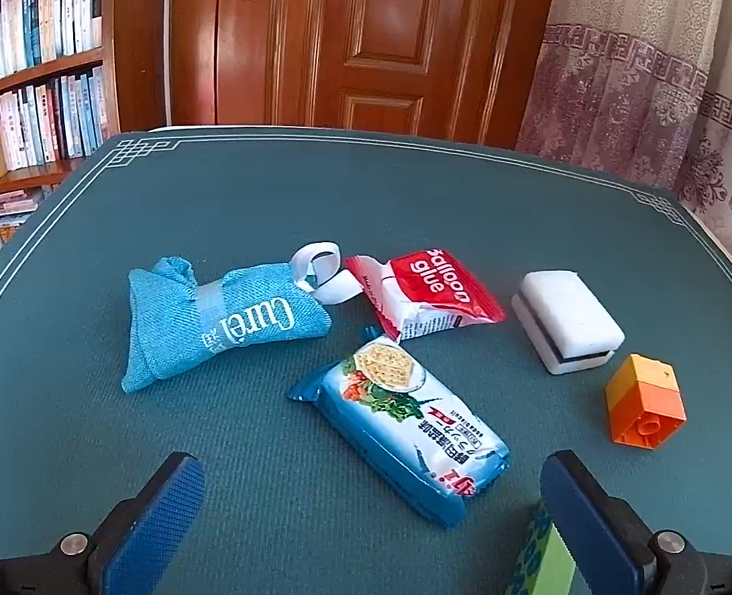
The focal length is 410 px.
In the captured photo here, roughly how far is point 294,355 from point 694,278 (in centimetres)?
39.2

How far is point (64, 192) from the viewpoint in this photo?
31.8 centimetres

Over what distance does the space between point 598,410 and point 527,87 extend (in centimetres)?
89.9

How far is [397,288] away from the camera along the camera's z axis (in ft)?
0.69

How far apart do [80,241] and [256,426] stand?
0.726 feet

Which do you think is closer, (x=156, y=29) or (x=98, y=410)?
(x=98, y=410)

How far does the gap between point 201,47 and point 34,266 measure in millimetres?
769

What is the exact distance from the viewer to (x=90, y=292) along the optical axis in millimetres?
225

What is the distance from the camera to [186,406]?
0.580 feet

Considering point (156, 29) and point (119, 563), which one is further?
point (156, 29)

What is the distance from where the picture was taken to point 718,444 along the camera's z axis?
7.12 inches

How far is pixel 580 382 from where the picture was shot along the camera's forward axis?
8.32 inches

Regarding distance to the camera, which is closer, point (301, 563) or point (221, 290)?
point (301, 563)

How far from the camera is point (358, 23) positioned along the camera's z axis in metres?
0.76

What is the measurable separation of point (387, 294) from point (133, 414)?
14.0 cm

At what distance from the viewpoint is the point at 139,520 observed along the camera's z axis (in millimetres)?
70

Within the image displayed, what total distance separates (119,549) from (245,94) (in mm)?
967

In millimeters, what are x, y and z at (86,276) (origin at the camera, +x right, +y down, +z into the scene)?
(-190, -18, 235)

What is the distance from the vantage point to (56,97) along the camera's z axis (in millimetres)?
650

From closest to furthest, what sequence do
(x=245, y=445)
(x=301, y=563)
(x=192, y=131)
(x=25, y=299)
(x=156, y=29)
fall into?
1. (x=301, y=563)
2. (x=245, y=445)
3. (x=25, y=299)
4. (x=192, y=131)
5. (x=156, y=29)

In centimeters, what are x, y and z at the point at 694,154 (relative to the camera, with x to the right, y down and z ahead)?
(50.3, -23.7, 46.4)

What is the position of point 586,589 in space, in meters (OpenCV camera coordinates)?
(0.094, 0.121, 0.124)

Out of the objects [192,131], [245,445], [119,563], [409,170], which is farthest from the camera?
[192,131]
